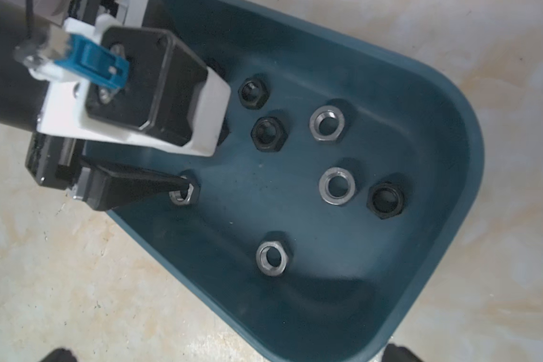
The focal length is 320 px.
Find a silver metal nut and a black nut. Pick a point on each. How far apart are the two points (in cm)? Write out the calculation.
Silver metal nut: at (327, 112), depth ≈ 22.1 cm
Black nut: at (270, 133), depth ≈ 24.3 cm
Difference in the image plane ≈ 3.9 cm
Depth difference = 24.3 − 22.1 = 2.2 cm
Straight-line distance = √(difference in the image plane² + depth difference²) = √(3.9² + 2.2²) = 4.5 cm
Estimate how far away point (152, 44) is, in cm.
11.3
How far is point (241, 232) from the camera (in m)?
0.254
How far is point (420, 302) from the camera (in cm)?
19.9
